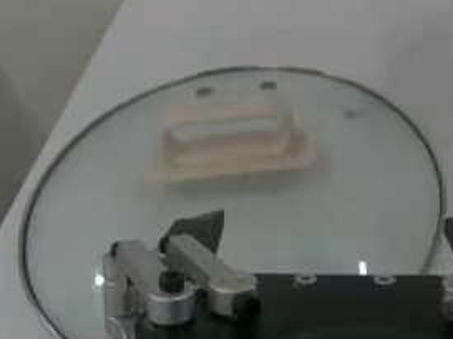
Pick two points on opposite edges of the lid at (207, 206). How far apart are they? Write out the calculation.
True span ≈ 28.5 cm
Endpoints: (22, 267), (421, 136)
Apparent span = √((421 - 22)² + (267 - 136)²) = 420 px
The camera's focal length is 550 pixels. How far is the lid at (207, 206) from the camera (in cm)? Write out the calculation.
Depth = focal length · true span / apparent span = 550 · 28.5 / 420 = 37.3 cm
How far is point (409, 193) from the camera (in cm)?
37.1
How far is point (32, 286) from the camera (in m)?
0.326
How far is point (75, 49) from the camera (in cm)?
70.3
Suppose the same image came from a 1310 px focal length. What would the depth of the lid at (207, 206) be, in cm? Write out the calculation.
Depth = focal length · true span / apparent span = 1310 · 28.5 / 420 = 88.9 cm
